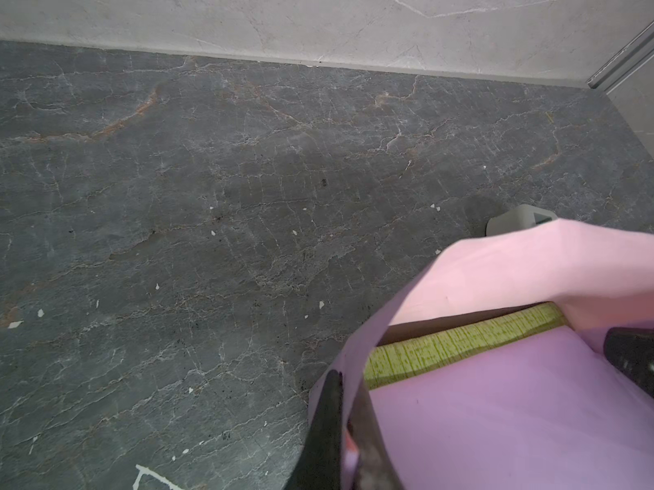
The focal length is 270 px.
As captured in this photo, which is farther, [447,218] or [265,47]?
[265,47]

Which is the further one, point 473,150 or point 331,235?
point 473,150

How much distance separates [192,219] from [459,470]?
0.819 ft

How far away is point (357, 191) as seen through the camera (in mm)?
298

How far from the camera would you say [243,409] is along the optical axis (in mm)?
211

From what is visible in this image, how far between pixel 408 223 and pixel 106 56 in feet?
1.200

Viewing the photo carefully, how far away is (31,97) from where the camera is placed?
271 mm

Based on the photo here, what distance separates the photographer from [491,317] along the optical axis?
0.136 m

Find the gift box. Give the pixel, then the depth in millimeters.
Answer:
(517, 400), 108 millimeters

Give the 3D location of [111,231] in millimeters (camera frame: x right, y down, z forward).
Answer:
(-178, -11, 240)

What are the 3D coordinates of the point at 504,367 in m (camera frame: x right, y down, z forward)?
(0.077, 0.049, 0.115)

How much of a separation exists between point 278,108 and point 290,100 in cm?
2.0

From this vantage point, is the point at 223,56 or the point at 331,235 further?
the point at 223,56

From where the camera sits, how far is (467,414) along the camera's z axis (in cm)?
10.3

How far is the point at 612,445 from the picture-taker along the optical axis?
0.338ft

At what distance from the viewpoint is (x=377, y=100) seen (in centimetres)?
35.5

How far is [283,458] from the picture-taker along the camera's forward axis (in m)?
0.204

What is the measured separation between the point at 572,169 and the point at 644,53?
315mm
